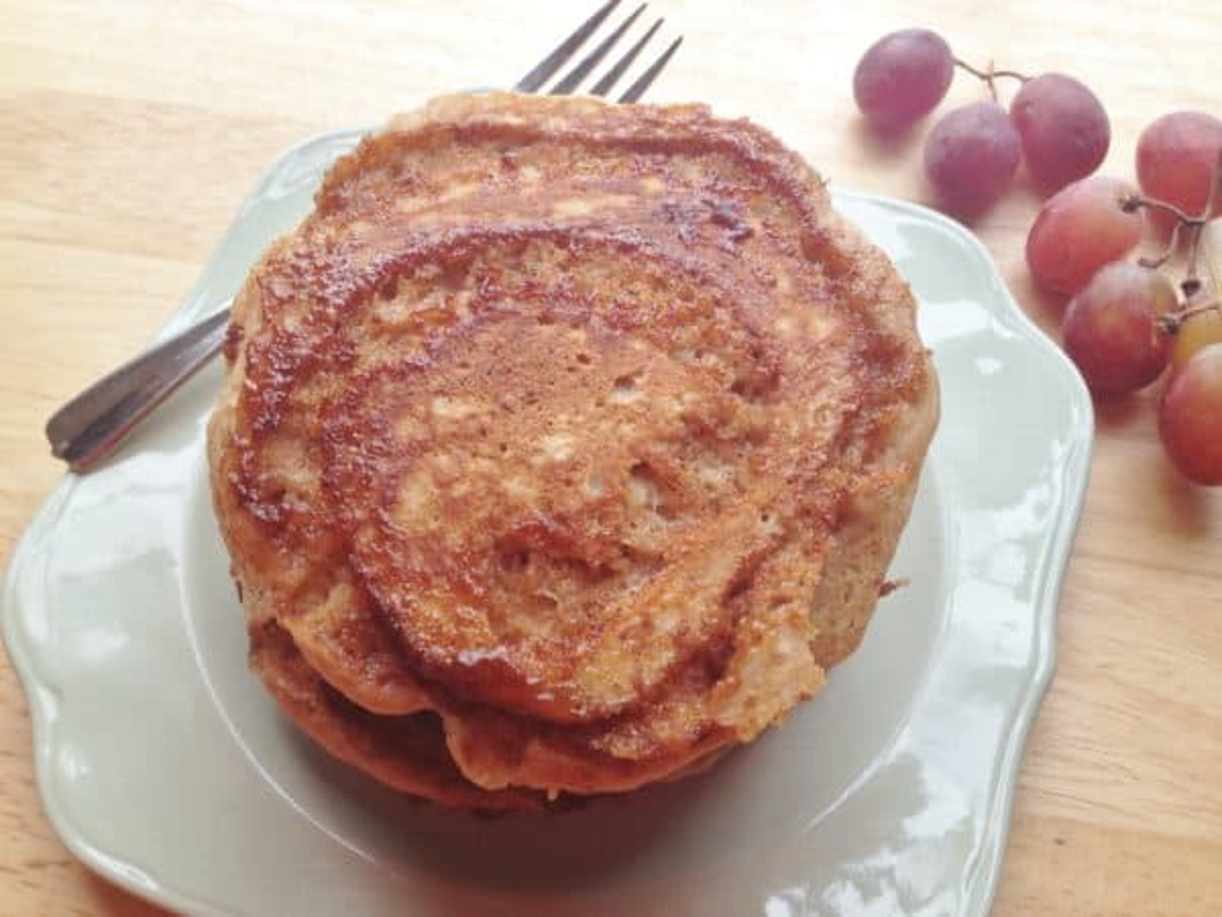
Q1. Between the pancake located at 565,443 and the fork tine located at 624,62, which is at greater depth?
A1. the fork tine

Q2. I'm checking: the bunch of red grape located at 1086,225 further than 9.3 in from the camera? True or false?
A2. true

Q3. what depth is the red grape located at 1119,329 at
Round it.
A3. about 16 in

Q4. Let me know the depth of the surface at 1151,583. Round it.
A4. about 16 in

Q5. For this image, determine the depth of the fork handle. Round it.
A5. about 16 in

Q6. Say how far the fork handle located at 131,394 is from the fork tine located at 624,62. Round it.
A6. about 6 in

